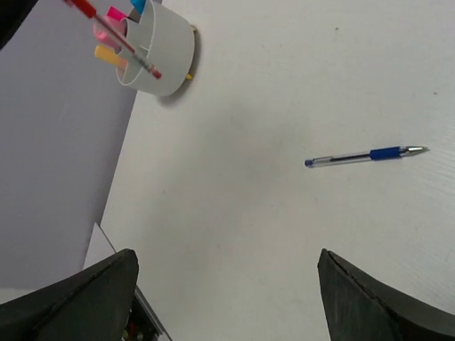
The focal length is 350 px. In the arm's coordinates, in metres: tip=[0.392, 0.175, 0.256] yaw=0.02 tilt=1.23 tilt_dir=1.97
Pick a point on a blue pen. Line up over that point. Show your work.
Blue pen: at (367, 158)
Going straight down, the gripper lands at: (431, 270)
Error right in the picture ~ -0.052 m
Error up in the picture ~ 0.119 m
Picture right, in the arm's axes = (cos(yaw), sin(yaw)) = (cos(0.02), sin(0.02)) = (1.000, 0.020)
Picture up, in the arm's axes = (-sin(yaw), cos(yaw)) = (-0.020, 1.000)
Move = error right * picture right + error up * picture up = -0.052 * (1.000, 0.020) + 0.119 * (-0.020, 1.000) = (-0.054, 0.118) m
Goal = tip + move = (0.392, 0.175) + (-0.054, 0.118) = (0.338, 0.293) m
Distance to move = sqrt((-0.054)**2 + 0.118**2) = 0.130 m
Lined up before moving (within 0.02 m)? 0.130 >= 0.02, so no
